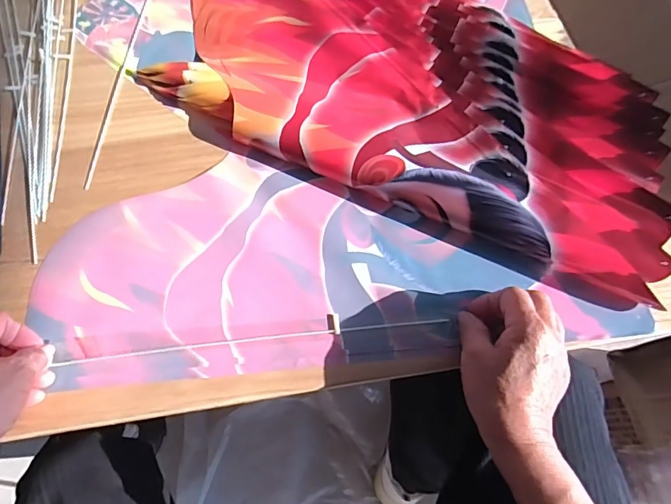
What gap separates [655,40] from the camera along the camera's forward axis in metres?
0.58

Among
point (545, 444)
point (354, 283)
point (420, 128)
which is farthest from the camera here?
point (420, 128)

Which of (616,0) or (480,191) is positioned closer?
(480,191)

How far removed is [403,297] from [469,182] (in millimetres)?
120

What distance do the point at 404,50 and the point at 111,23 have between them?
0.33 meters

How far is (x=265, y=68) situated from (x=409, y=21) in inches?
6.59

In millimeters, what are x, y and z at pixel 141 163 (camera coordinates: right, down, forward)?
(-193, -88, 428)

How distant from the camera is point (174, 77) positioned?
45.4 cm

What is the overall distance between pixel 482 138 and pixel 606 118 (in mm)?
138

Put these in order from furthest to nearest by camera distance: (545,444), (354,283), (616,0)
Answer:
(616,0) → (354,283) → (545,444)

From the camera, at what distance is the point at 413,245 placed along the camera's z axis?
1.374 ft

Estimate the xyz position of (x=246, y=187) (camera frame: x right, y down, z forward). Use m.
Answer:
(-0.086, -0.063, 0.423)

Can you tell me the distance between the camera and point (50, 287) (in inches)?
14.67

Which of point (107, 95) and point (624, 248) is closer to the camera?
point (624, 248)

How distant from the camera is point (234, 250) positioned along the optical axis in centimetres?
39.9

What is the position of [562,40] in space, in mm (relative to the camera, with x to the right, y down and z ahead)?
(262, -248, 541)

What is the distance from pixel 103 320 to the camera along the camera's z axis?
36.3cm

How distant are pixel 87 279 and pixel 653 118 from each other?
0.56 m

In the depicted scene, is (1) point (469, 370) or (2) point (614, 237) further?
(2) point (614, 237)

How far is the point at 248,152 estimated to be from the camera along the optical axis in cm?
43.7

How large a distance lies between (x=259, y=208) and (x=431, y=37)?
269 mm

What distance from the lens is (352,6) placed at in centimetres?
50.1

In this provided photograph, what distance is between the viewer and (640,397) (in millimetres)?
584
